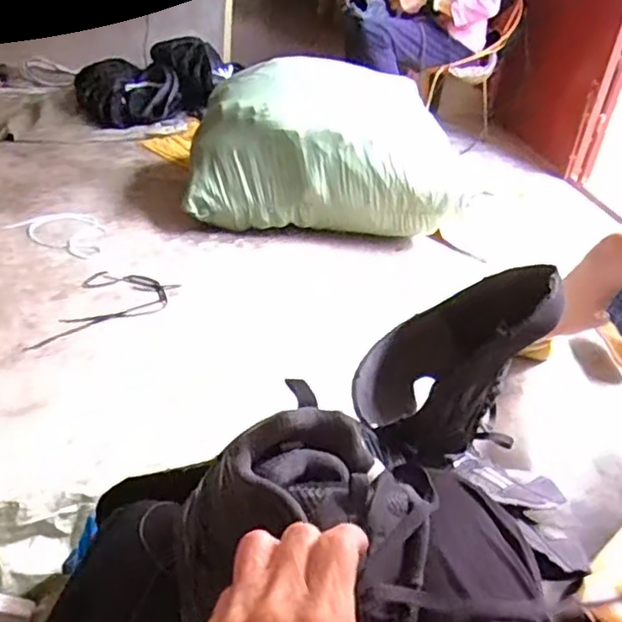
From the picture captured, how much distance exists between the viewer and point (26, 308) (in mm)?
1437

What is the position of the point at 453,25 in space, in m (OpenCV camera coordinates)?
(0.507, -1.015, 2.271)

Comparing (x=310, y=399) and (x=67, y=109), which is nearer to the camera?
(x=310, y=399)

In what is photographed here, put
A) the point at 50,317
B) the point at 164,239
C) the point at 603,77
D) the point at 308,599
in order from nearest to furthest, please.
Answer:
the point at 308,599 < the point at 50,317 < the point at 164,239 < the point at 603,77

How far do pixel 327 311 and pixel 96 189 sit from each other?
0.903 meters

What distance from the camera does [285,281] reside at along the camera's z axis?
5.129 ft

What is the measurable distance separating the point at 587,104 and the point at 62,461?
2086 millimetres

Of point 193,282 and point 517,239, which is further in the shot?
point 517,239

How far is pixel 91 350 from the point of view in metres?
1.292

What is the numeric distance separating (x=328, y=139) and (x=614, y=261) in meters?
0.819

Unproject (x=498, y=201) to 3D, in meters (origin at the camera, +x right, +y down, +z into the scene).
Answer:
(0.583, -0.340, 1.982)

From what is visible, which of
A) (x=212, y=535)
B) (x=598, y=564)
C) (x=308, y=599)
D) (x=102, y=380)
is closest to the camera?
(x=308, y=599)

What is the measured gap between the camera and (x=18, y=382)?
1201 millimetres

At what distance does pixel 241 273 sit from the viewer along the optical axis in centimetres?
161.7

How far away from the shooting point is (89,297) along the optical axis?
1501mm

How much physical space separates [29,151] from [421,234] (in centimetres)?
133.3

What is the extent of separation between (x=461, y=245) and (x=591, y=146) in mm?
893

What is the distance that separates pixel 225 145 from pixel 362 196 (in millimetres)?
382

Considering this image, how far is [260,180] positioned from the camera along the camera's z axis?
1.690m

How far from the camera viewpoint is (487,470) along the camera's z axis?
0.656 meters

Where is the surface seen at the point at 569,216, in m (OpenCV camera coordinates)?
(0.809, -0.296, 1.998)

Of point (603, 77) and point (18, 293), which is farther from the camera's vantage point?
point (603, 77)

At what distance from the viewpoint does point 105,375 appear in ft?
4.069
